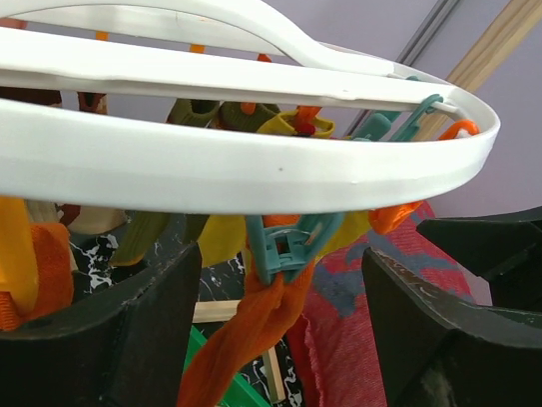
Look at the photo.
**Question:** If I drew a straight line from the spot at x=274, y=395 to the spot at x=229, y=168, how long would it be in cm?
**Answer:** 54.6 centimeters

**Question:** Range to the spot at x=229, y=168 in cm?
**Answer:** 8.0 centimeters

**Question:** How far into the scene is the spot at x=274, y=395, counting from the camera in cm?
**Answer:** 54.9 centimeters

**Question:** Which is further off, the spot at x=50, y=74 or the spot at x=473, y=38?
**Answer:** The spot at x=473, y=38

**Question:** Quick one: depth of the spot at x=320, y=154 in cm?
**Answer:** 8.6 centimeters

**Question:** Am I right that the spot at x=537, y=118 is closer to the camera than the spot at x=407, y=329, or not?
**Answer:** No

